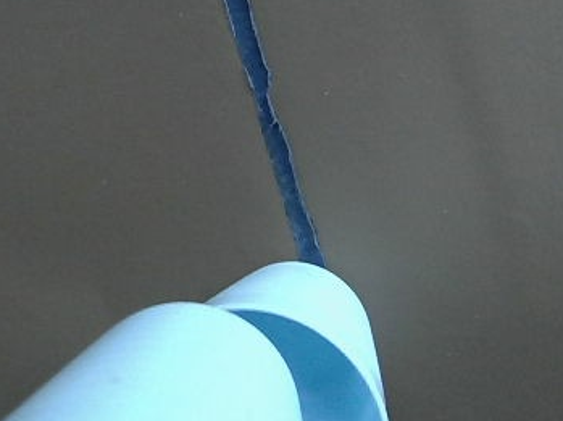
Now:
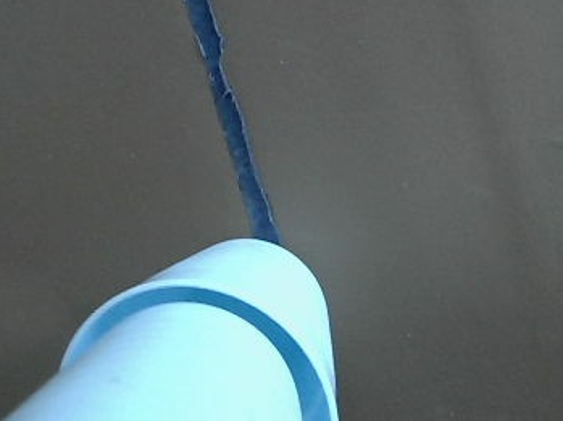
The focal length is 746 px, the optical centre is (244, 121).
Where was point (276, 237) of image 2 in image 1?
[321, 260]
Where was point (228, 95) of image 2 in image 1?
[275, 125]
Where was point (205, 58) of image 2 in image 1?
[254, 90]
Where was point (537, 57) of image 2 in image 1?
out of view
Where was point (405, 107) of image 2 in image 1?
[445, 137]
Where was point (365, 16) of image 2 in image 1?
[406, 51]
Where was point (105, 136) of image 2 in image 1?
[158, 163]
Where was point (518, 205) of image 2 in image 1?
[554, 231]
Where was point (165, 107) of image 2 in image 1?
[215, 135]
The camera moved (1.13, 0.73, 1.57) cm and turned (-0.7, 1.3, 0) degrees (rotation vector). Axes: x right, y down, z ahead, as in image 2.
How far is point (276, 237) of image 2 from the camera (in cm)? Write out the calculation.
Same point in image 1: (321, 260)
Lens distortion: small
With the camera's turn undone = (321, 260) rotated by (0.7, -1.3, 0) degrees = (304, 250)
Disparity in x = 304 - 276 = 28 px
Pixels from centre = 304 - 244 = 60 px
Depth = (focal length * move right - pixels from centre * move ahead) / disparity = (746 * 1.13 - 60 * 1.57) / 28 = (842.98 - 94.2) / 28 = 748.78 / 28 = 26.7 cm
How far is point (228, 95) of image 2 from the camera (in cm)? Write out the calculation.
Same point in image 1: (275, 125)
Lens distortion: small
With the camera's turn undone = (275, 125) rotated by (0.7, -1.3, 0) degrees = (258, 116)
Disparity in x = 258 - 228 = 30 px
Pixels from centre = 258 - 244 = 14 px
Depth = (focal length * move right - pixels from centre * move ahead) / disparity = (746 * 1.13 - 14 * 1.57) / 30 = (842.98 - 21.98) / 30 = 821 / 30 = 27.4 cm
